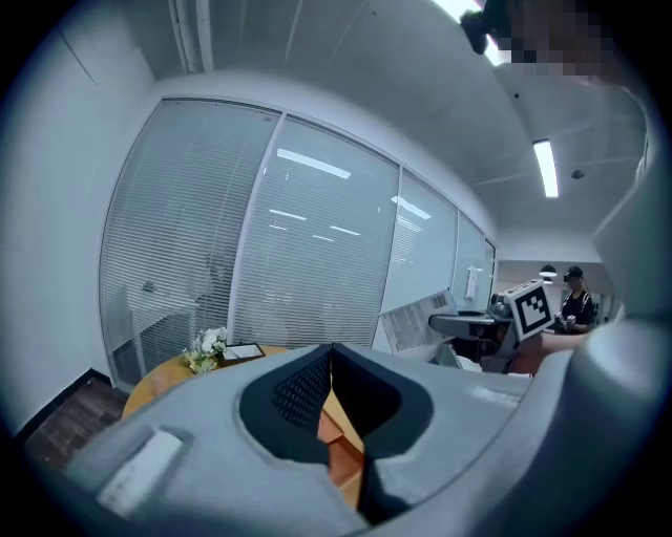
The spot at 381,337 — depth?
1310 mm

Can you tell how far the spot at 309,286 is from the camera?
1053 mm

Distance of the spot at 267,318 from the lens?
953 mm

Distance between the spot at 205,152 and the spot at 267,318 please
1182 mm

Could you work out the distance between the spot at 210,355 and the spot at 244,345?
202 mm

